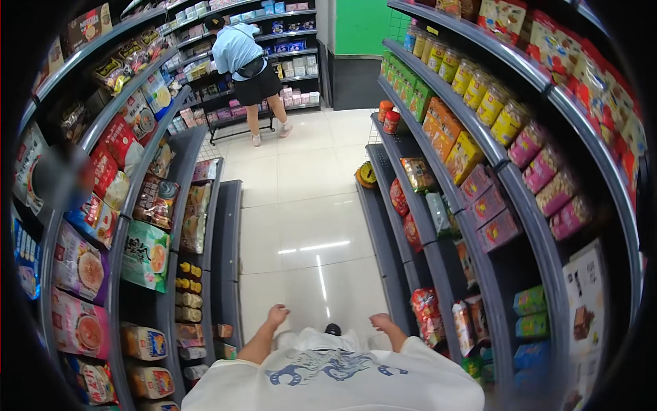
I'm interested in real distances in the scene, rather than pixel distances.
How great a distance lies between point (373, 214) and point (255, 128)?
156.2 cm

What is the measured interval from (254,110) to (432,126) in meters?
1.83

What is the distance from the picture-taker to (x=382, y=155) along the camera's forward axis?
150.4cm

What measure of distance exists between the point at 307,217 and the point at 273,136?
118.3 cm

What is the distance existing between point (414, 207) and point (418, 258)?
1.141 feet

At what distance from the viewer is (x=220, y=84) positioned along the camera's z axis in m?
2.12

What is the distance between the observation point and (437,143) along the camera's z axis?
26.54 inches

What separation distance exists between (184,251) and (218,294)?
38.5cm

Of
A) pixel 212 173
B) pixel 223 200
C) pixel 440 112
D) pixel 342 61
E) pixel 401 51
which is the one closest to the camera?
pixel 440 112

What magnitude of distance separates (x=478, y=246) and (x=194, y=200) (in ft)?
5.14

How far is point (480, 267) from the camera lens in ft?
1.67

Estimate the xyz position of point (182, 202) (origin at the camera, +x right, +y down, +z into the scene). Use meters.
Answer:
(-0.787, -0.012, 0.895)

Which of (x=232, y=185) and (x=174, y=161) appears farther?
(x=232, y=185)

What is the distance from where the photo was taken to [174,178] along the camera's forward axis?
972mm

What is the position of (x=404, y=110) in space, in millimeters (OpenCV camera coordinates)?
(338, -450, 894)

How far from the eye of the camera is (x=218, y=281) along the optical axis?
1238mm

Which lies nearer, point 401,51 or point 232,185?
point 401,51

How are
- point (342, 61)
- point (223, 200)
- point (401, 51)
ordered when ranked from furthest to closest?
point (342, 61) → point (223, 200) → point (401, 51)

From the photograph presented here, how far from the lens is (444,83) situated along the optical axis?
55.6 cm

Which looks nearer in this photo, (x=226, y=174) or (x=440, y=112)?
(x=440, y=112)

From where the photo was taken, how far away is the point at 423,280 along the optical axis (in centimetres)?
102.7

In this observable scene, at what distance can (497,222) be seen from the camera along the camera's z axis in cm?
46.0

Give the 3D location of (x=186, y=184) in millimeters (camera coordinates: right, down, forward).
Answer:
(-812, -116, 952)
